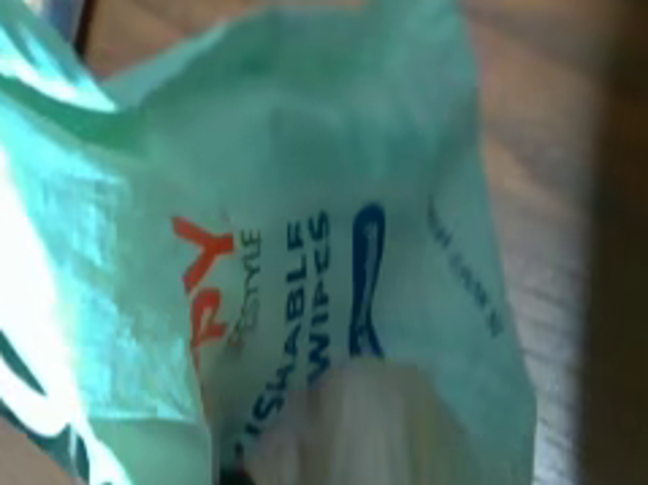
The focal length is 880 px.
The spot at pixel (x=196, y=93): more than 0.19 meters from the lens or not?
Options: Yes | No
No
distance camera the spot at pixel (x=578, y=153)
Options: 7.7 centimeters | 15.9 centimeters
15.9 centimeters
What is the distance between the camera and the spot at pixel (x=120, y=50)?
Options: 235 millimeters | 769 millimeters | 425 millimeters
235 millimeters
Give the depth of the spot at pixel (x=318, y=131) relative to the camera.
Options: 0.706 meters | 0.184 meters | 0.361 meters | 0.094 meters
0.094 meters
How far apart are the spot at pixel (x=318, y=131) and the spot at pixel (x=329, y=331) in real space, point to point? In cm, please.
2.3 centimeters
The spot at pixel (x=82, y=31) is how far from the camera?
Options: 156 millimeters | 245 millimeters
245 millimeters
